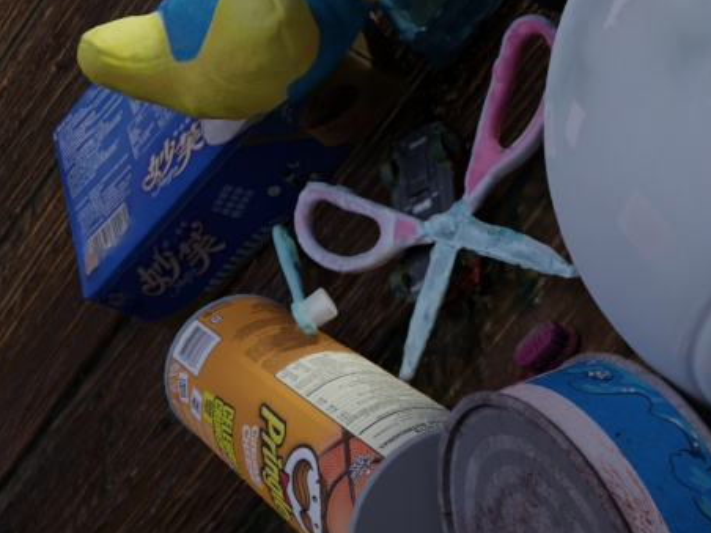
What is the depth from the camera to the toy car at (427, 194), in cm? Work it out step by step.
Opposite edges: (435, 122), (453, 302)
Actual span parallel to the image plane ≈ 8.3 cm
Span in the image = √((453 − 435)² + (302 − 122)²) = 181 px
Focal length ≈ 1440 px
Depth = focal length × actual span / span in the image = 1440 × 8.3 / 181 = 66.0 cm
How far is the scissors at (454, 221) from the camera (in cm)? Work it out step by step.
Opposite edges: (296, 238), (555, 35)
Actual span parallel to the image plane ≈ 14.5 cm
Span in the image = √((555 − 296)² + (238 − 35)²) = 329 px
Depth = focal length × actual span / span in the image = 1440 × 14.5 / 329 = 63.5 cm
